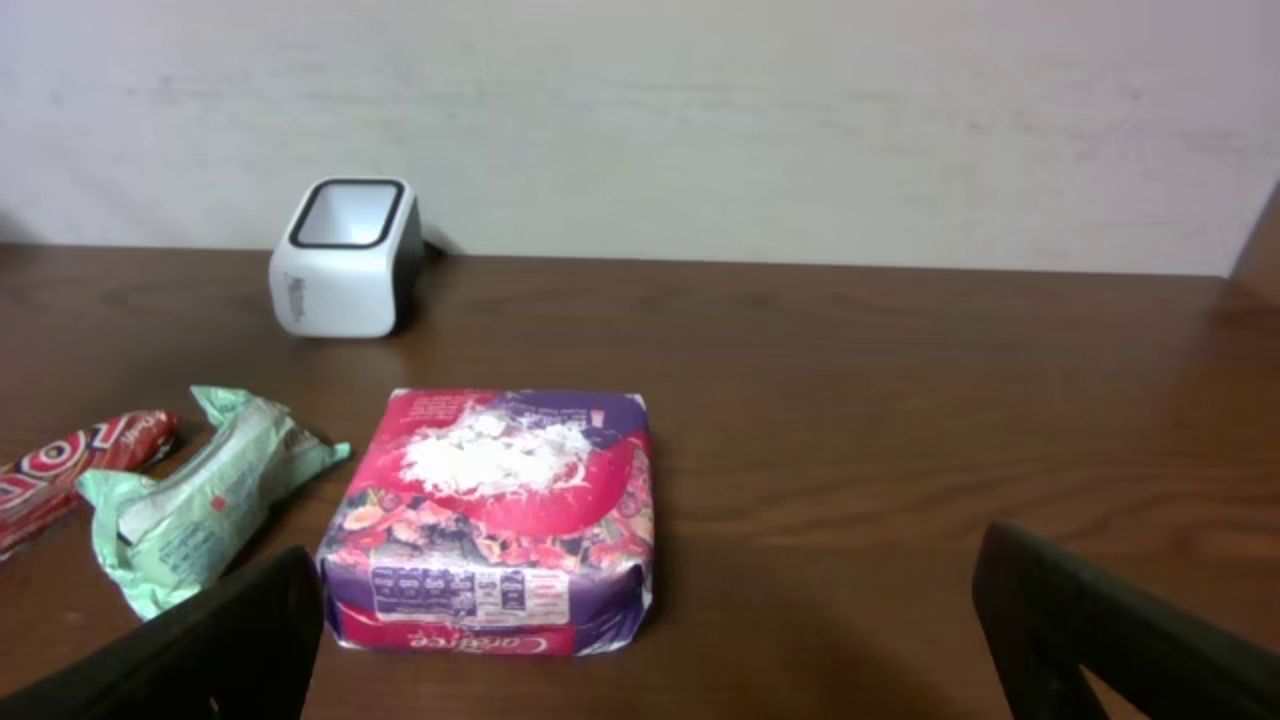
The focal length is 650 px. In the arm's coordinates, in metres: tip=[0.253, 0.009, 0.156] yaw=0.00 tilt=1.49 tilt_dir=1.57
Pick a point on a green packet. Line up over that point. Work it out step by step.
Green packet: at (175, 527)
Going straight down, the gripper lands: below the picture
Error right in the picture ~ -0.192 m
Error up in the picture ~ 0.133 m
Picture right, in the arm's axes = (cos(yaw), sin(yaw)) = (cos(0.00), sin(0.00)) = (1.000, 0.000)
Picture up, in the arm's axes = (-sin(yaw), cos(yaw)) = (0.000, 1.000)
Move = error right * picture right + error up * picture up = -0.192 * (1.000, 0.000) + 0.133 * (0.000, 1.000) = (-0.192, 0.133) m
New position = tip + move = (0.253, 0.009) + (-0.192, 0.133) = (0.061, 0.142) m
Length of the move = sqrt((-0.192)**2 + 0.133**2) = 0.234 m
Lined up already (within 0.02 m)? 0.234 >= 0.02, so no
